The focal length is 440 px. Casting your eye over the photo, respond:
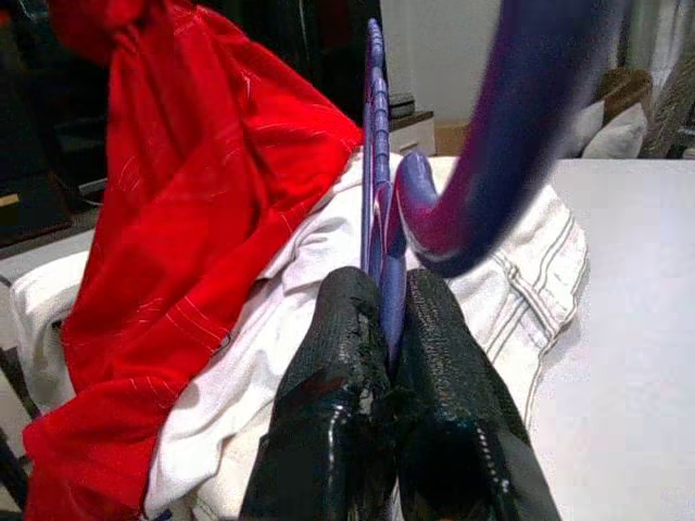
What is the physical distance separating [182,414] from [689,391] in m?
0.293

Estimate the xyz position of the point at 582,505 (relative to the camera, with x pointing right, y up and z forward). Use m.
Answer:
(0.107, -0.113, 0.198)

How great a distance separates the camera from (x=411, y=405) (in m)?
0.063

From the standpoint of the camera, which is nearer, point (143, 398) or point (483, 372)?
point (483, 372)

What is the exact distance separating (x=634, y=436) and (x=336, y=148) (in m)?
0.256

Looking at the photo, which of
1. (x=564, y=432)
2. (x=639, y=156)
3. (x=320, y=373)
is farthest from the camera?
(x=639, y=156)

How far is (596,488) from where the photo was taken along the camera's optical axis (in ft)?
0.672

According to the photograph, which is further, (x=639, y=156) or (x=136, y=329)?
(x=639, y=156)

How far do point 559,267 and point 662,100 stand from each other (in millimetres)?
1132

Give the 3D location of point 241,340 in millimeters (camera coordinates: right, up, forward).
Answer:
(-66, -55, 284)

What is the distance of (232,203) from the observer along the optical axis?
0.308 meters

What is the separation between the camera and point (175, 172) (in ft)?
1.048

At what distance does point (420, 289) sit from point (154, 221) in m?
0.267

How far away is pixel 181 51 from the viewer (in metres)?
0.316

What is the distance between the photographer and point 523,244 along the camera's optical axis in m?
0.332

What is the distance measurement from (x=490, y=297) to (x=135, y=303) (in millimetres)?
238

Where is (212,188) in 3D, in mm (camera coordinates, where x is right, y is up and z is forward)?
(-93, 47, 310)

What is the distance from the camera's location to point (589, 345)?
0.300 metres

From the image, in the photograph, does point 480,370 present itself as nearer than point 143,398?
Yes

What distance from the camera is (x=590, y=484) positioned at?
0.207 m

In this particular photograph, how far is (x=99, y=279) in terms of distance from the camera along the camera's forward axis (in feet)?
0.993

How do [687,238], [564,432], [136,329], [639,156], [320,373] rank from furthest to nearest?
[639,156] > [687,238] > [136,329] > [564,432] > [320,373]

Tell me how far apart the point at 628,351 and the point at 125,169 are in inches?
14.58
